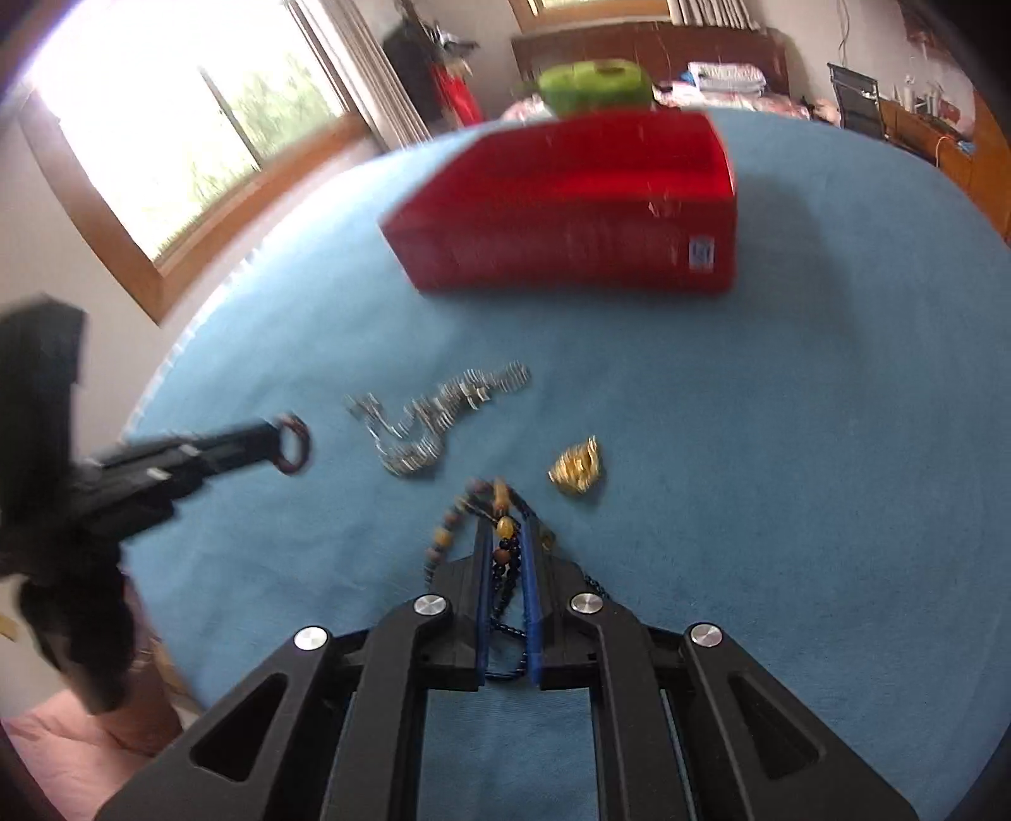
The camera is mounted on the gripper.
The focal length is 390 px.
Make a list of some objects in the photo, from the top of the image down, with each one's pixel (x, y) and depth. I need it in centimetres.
red box: [629, 198], 17.3 cm
silver chain: [412, 444], 21.4 cm
gold ornament: [579, 467], 17.1 cm

